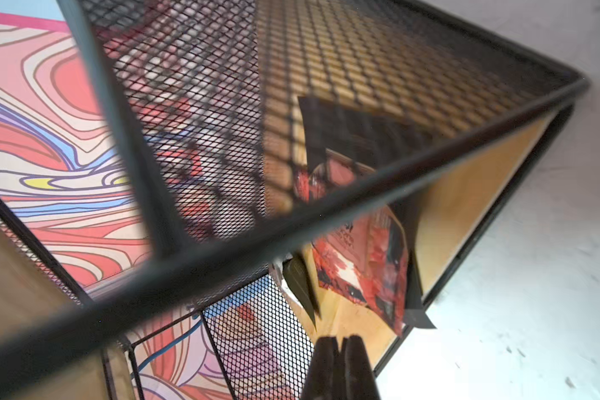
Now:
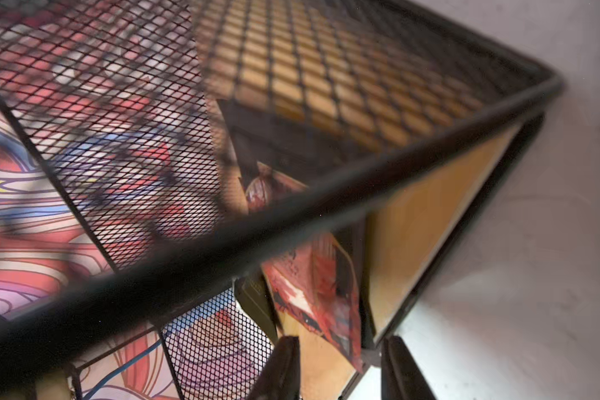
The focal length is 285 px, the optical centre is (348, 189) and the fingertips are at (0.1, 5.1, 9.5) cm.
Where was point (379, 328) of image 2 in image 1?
[426, 288]
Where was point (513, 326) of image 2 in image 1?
[544, 275]
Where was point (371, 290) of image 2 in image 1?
[418, 255]
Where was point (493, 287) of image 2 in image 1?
[527, 244]
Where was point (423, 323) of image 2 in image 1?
[463, 286]
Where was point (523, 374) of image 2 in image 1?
[552, 316]
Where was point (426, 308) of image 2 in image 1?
[467, 272]
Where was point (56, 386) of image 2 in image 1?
[117, 357]
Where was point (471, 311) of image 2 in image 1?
[508, 267]
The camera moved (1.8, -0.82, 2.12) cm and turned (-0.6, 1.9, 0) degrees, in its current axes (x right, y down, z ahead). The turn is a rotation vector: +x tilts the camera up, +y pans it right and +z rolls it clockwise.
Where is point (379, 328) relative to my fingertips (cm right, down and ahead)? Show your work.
Match in image 1: (426, 288)
Lens distortion: small
With the camera's turn undone = (426, 288) rotated by (0.6, -1.9, 0) degrees = (416, 284)
Shift in y = 284 - 328 = -44 px
Pixels from centre = 284 - 189 = 95 px
Depth = (focal length × move down - pixels from centre × move ahead) / shift = (285 × (-0.82) - 95 × 2.12) / (-44) = (-233.7 - 201.4) / (-44) = -435.1 / (-44) = 9.9 cm
Right of the camera ≈ 1.1 cm
Down from the camera ≈ 4.5 cm
Offset = (right, down, depth) - fingertips = (1.1, 4.5, 9.9) - (0.1, 5.1, 9.5) = (1.0, -0.6, 0.4) cm
Is that point where the fingertips would close? maybe
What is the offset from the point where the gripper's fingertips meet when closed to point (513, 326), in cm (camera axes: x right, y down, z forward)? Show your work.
Match in image 1: (544, 275)
Lens distortion: small
With the camera's turn undone = (544, 275) rotated by (0.6, -1.9, 0) degrees = (530, 270)
Shift in y = 270 - 326 = -56 px
Pixels from centre = 270 - 189 = 81 px
Depth = (focal length × move down - pixels from centre × move ahead) / shift = (285 × (-0.82) - 81 × 2.12) / (-56) = (-233.7 - 171.72) / (-56) = -405.42 / (-56) = 7.2 cm
Right of the camera ≈ 4.2 cm
Down from the camera ≈ 3.2 cm
Offset = (right, down, depth) - fingertips = (4.2, 3.2, 7.2) - (0.1, 5.1, 9.5) = (4.1, -1.9, -2.3) cm
Is that point where the fingertips would close? no
